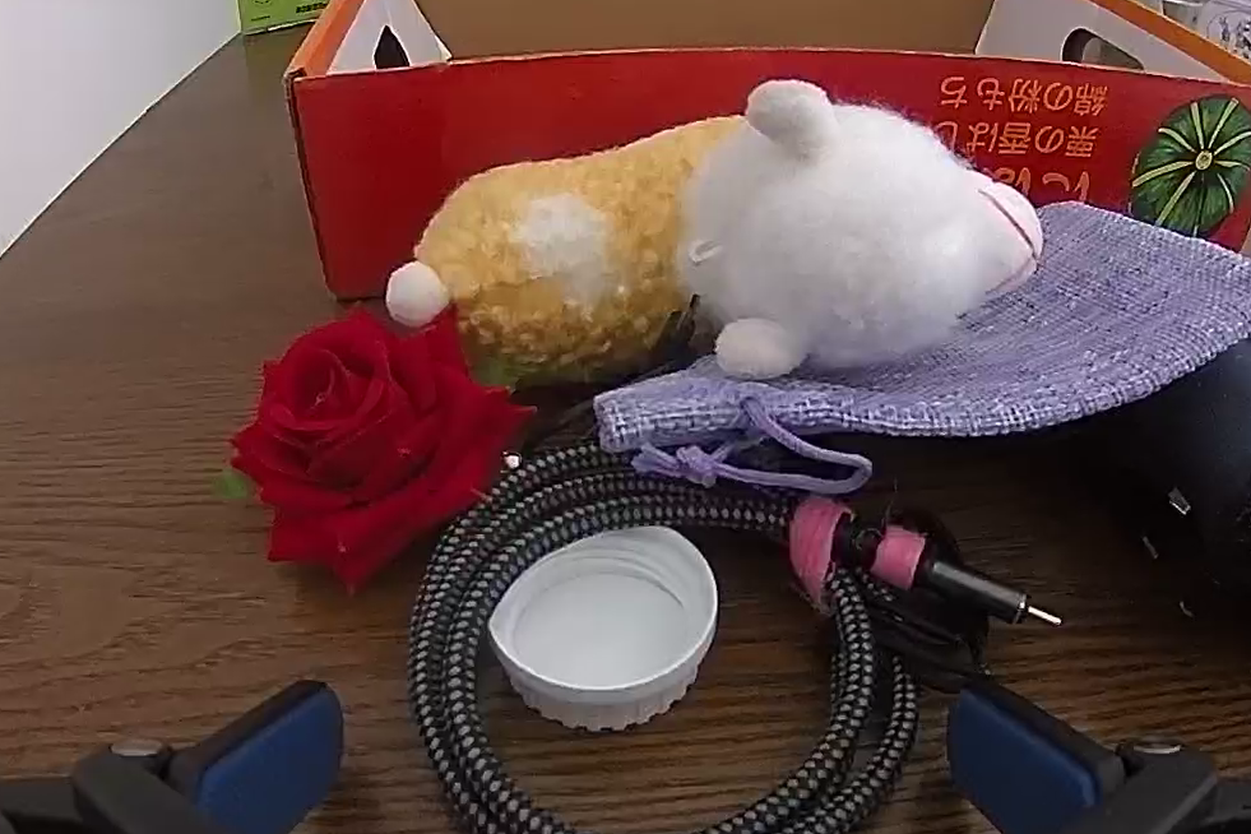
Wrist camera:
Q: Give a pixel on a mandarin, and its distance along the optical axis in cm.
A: I can't spot any mandarin.
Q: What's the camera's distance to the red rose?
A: 18 cm
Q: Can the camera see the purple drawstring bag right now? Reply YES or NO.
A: YES
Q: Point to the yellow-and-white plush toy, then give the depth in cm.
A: (745,253), 17 cm
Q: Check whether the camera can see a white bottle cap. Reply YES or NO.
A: YES
